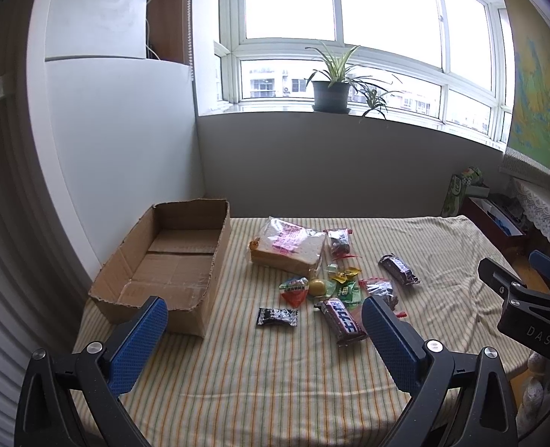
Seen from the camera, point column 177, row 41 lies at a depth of 56.8 centimeters.
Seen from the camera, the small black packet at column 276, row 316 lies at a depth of 27.4 centimeters.
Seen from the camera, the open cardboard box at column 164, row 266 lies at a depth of 35.9 centimeters.
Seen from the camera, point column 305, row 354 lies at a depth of 23.8 centimeters.
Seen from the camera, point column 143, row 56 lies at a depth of 36.8 centimeters.
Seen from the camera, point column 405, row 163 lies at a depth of 82.6 centimeters.
